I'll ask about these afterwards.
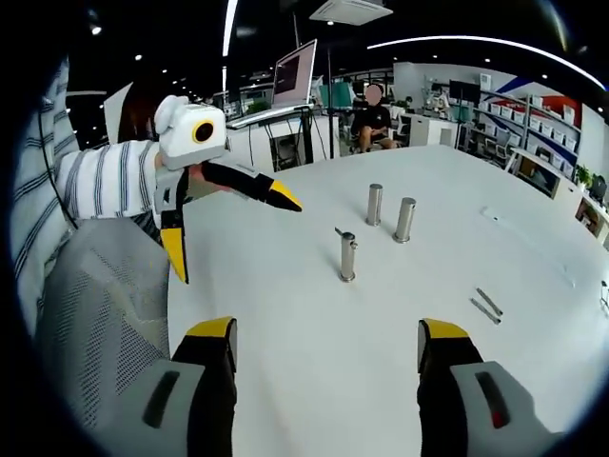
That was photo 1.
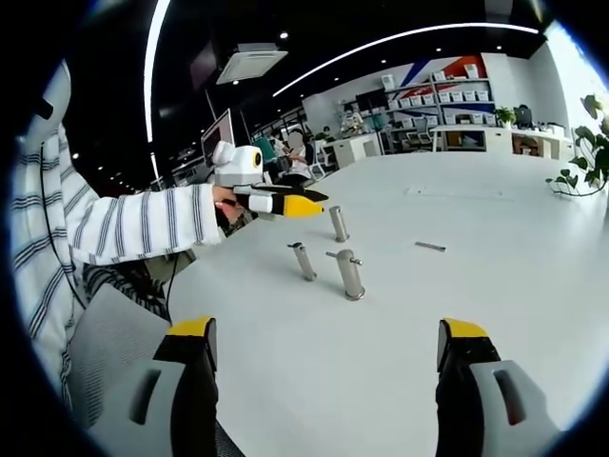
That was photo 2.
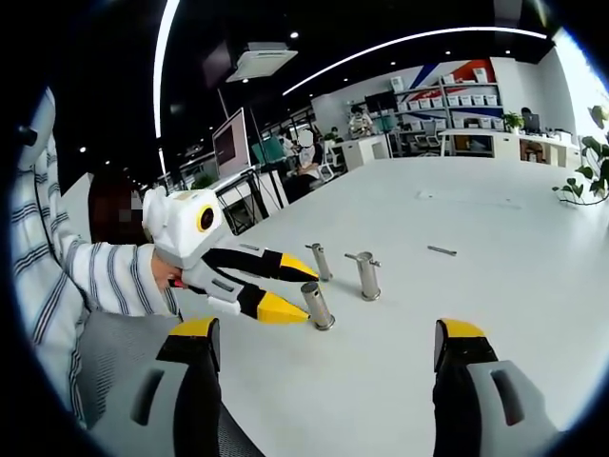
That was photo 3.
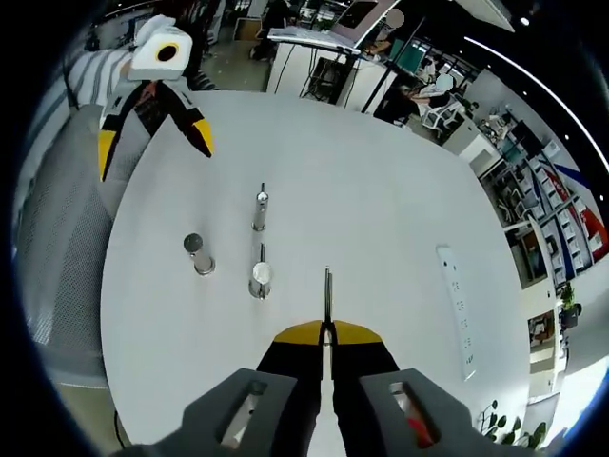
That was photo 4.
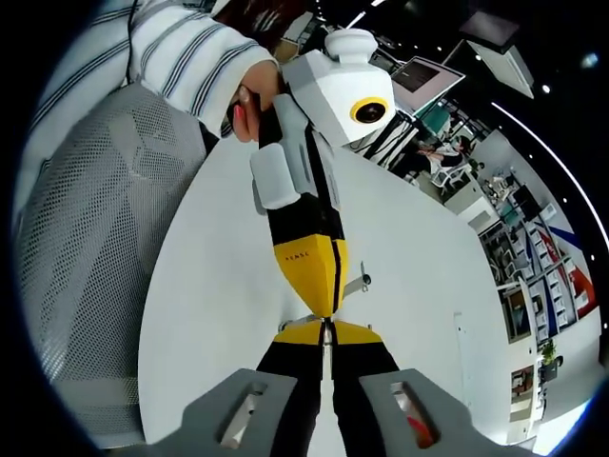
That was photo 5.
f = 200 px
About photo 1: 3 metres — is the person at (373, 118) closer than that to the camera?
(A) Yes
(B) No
A

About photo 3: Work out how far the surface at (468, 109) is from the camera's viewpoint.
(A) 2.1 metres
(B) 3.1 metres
B

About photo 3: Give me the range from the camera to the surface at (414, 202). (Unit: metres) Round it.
0.5 metres

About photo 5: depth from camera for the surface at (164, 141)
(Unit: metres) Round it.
0.2 metres

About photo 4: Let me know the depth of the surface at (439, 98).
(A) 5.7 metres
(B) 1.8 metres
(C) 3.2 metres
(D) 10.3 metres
B

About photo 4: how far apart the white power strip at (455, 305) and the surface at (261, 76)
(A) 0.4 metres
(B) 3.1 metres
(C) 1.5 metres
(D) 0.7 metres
B

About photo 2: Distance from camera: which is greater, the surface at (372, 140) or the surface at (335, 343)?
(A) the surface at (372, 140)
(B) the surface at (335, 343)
A

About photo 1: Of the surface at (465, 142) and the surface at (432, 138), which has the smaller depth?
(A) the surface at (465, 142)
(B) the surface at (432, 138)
B

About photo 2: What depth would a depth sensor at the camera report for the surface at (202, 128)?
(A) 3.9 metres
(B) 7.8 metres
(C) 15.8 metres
A

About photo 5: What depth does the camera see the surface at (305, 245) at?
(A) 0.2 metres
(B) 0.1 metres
B

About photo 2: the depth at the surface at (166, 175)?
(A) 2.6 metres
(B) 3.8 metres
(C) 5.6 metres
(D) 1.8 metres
B

